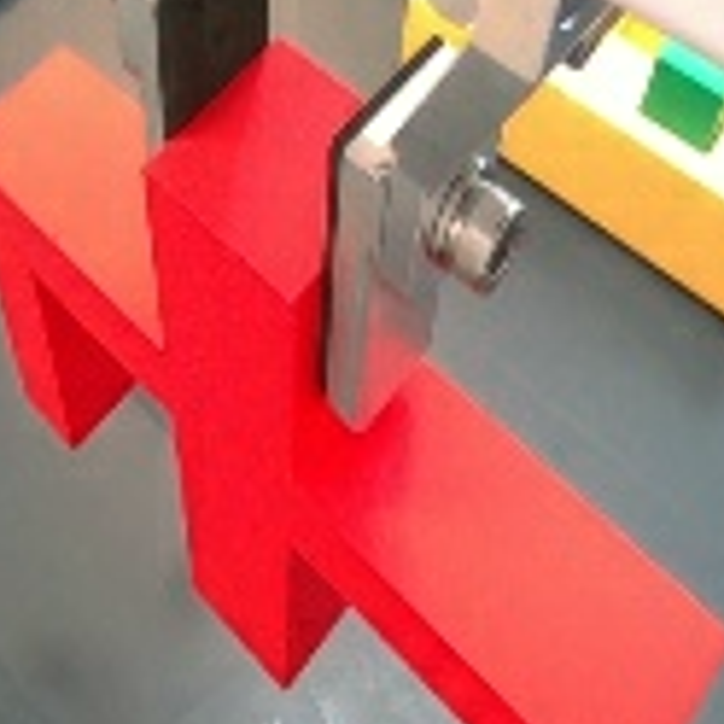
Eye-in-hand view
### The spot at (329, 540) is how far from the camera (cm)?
Depth: 15.0 centimetres.

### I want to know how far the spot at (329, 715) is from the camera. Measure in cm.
Maybe 39.3 centimetres.

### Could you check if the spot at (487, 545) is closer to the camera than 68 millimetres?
No

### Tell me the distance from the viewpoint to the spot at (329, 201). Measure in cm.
It's roughly 12.4 centimetres from the lens.

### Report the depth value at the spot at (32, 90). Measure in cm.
It's roughly 19.1 centimetres from the lens.

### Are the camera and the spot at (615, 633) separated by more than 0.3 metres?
No

